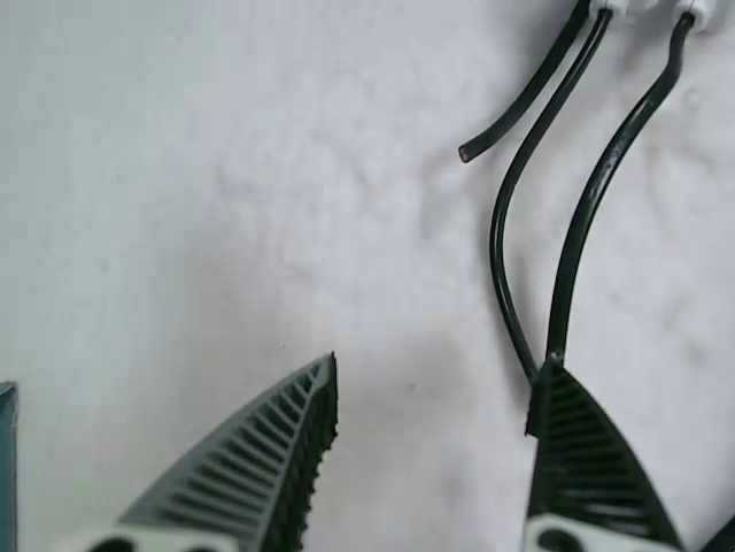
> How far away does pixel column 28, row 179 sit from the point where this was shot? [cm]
Around 21.4 cm
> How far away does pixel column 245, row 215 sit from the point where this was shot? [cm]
Around 18.1 cm
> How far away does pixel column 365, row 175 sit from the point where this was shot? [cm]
Around 17.1 cm
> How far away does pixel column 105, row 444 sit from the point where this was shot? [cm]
Around 17.7 cm
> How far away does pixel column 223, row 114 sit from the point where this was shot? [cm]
Around 19.3 cm
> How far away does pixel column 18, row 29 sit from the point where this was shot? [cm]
Around 23.8 cm
